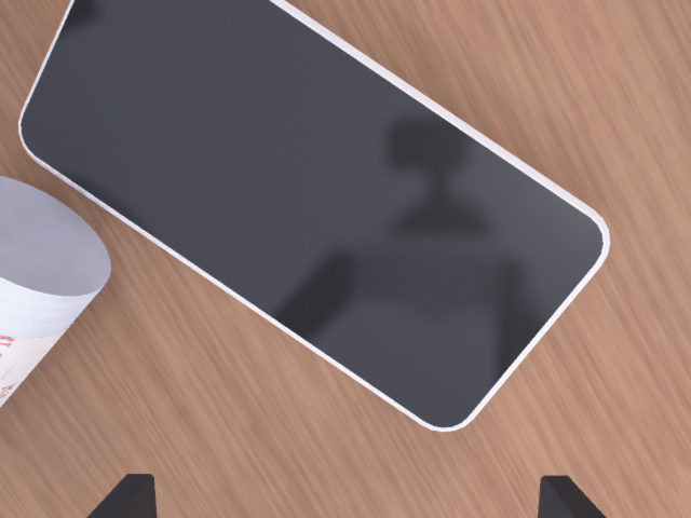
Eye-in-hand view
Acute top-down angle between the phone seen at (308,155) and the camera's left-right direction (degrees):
33 degrees
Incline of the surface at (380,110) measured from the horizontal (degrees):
0 degrees
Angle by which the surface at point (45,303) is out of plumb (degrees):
32 degrees
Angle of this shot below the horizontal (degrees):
76 degrees
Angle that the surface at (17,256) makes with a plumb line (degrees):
0 degrees
